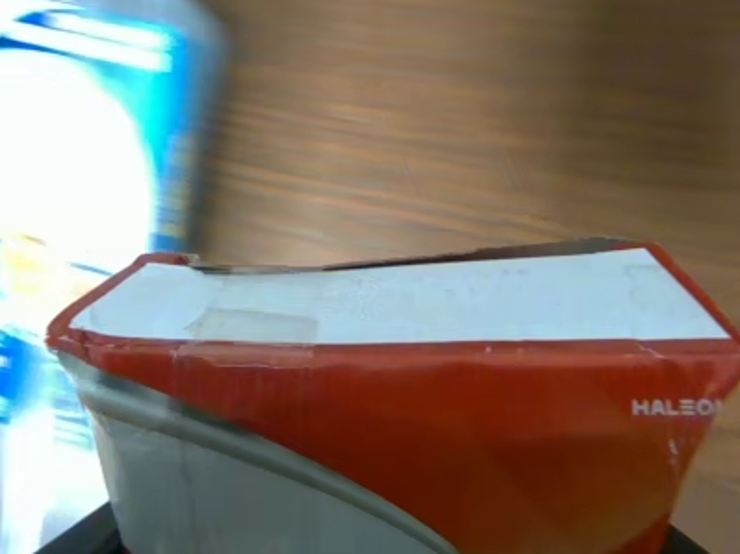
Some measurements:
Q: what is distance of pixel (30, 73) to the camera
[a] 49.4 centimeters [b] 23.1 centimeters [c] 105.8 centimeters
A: b
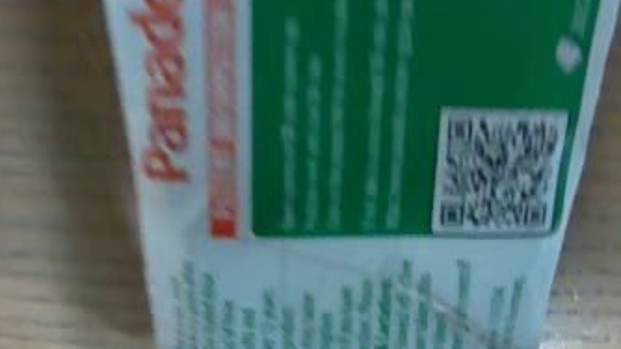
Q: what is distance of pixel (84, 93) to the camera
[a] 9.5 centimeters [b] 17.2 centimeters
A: a
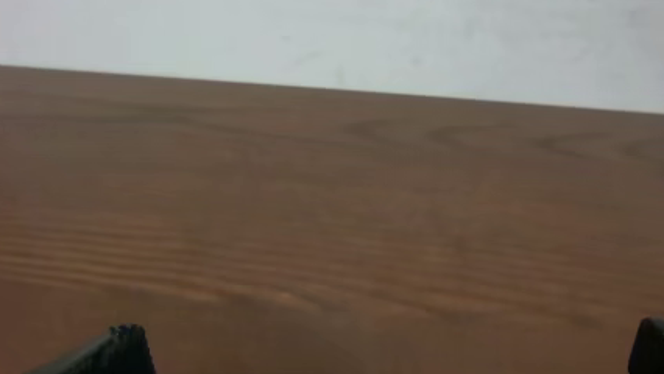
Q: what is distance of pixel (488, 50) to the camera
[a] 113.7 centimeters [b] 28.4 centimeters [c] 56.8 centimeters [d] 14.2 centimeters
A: c
